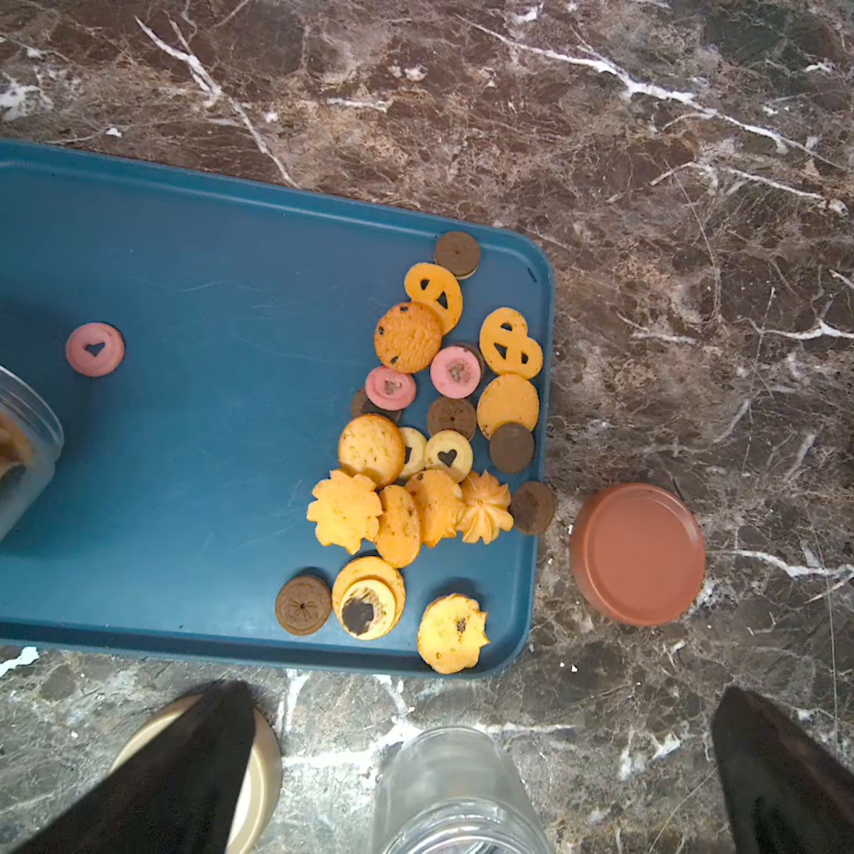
Toward the blue tray near column 243, row 280, the terracotta lid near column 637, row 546 must move in the image in this vertical direction: up.
To place the terracotta lid at the blue tray near column 243, row 280, the robot would have to move it horizontally to the left in the image.
